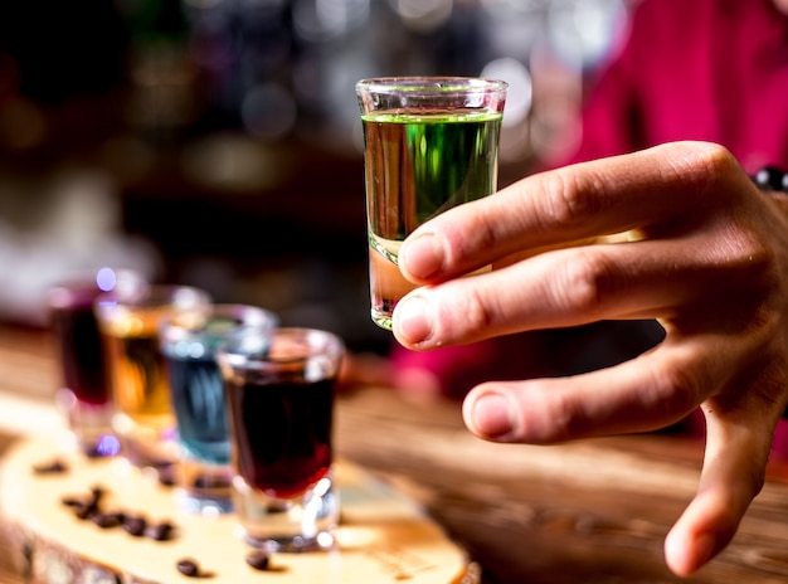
- What gripper opening do I need for the held shot glass at pixel x=423, y=162? No need to be exact.
- 38 millimetres
- Give an estimate of the overall length of the blue liquid shot glass at pixel x=203, y=403. No need to be exact.
- 74 millimetres
- From this vantage point, how far off is the held shot glass at pixel x=423, y=162? No need to be exact.
- 446 millimetres
- The held shot glass at pixel x=423, y=162 length? No need to be exact.
- 69 millimetres
- Give me a length estimate for the purple liquid shot glass at pixel x=84, y=359. No need to be exact.
- 72 millimetres
